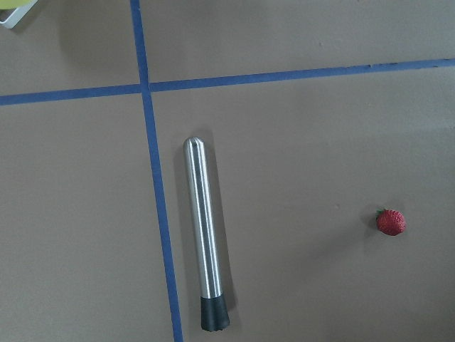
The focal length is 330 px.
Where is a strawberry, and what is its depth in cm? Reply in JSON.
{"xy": [391, 222], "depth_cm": 38.0}
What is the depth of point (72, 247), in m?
0.35
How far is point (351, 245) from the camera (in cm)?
40.1
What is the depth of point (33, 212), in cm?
34.5
